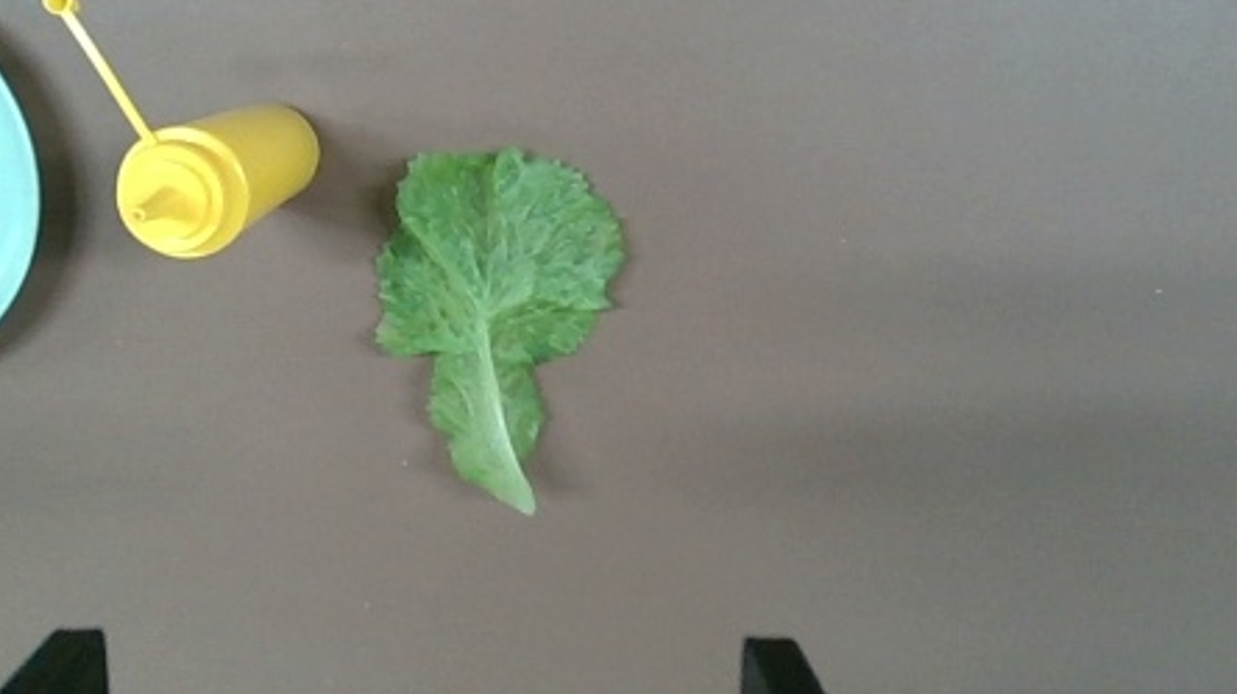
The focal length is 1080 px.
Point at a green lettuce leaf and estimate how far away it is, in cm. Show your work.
Position in the image: (494, 271)
Edges: (438, 427), (536, 157)
Apparent span = sqrt((536 - 438)^2 + (427 - 157)^2) = 287 px
True span ≈ 13.8 cm
Distance from the camera = focal length * true span / apparent span = 1080 * 13.8 / 287 = 51.9 cm
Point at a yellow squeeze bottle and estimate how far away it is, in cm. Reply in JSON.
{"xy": [199, 179], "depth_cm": 37.1}
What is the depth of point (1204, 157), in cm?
50.5
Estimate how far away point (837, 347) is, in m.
0.529
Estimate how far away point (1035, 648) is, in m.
0.558
